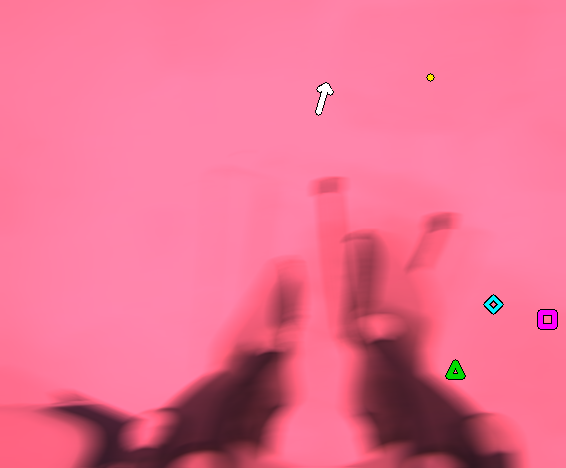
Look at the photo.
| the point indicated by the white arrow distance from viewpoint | 0.129 m |
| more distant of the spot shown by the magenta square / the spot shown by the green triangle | the spot shown by the green triangle |
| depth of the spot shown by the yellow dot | 0.113 m |
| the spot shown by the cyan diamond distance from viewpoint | 0.127 m |
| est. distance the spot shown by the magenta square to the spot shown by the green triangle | 0.052 m |
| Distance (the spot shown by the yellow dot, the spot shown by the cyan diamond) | 0.103 m |
